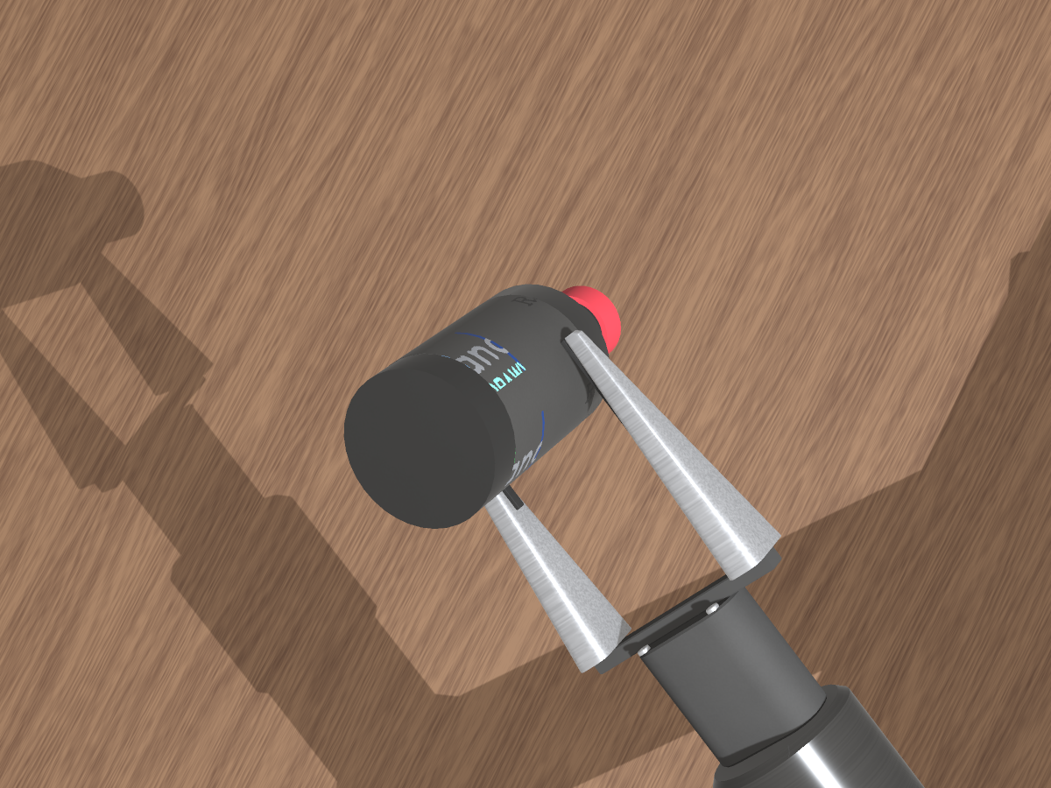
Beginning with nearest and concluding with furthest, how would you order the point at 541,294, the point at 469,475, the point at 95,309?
the point at 469,475, the point at 541,294, the point at 95,309

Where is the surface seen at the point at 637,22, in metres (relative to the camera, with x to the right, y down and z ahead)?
(0.095, -0.315, 1.657)

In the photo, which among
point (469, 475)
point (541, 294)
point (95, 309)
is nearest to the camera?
point (469, 475)

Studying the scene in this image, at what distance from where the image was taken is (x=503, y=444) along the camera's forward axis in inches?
24.93

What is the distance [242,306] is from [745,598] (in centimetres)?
101.3

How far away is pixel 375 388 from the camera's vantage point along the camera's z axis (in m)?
0.639

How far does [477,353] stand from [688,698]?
0.149m

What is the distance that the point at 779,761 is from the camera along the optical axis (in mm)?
669

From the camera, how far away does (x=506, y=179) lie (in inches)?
64.81

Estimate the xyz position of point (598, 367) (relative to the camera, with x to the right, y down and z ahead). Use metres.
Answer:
(0.025, -0.009, 0.674)

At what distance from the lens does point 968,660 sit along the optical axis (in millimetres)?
1614

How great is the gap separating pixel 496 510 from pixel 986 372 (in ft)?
3.300

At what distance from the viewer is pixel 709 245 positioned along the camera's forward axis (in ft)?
5.386

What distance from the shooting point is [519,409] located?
2.115 feet

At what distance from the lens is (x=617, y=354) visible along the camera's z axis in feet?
5.361

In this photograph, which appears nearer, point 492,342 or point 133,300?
point 492,342

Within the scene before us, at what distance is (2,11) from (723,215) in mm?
634

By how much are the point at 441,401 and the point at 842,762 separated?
188 mm

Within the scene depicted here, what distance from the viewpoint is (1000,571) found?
5.314 ft

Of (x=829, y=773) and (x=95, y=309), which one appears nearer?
(x=829, y=773)

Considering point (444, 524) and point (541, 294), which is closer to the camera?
point (444, 524)

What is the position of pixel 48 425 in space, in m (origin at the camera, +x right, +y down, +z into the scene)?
(-0.397, 0.026, 1.629)

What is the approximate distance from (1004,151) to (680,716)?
546 mm
